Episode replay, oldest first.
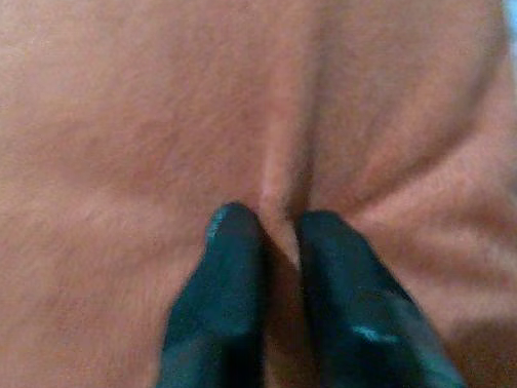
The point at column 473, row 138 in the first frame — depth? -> 10.7 cm
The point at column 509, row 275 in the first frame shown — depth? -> 9.8 cm
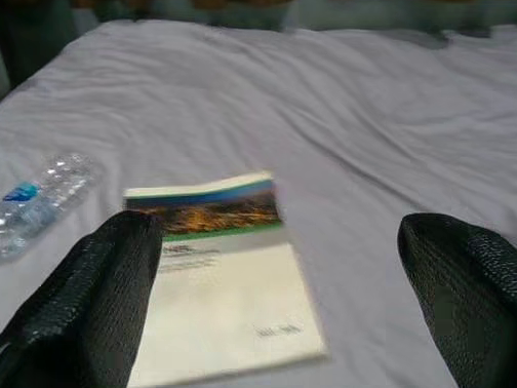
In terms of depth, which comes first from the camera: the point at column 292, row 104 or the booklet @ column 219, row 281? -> the booklet @ column 219, row 281
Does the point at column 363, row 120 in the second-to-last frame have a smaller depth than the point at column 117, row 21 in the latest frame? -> yep
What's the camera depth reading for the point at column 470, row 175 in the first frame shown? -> 10.4 cm
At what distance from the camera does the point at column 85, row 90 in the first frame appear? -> 10.6 cm
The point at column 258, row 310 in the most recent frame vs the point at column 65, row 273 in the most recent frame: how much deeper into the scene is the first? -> 33.5 cm
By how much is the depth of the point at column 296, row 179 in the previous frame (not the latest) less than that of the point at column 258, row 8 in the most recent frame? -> 93.0 cm
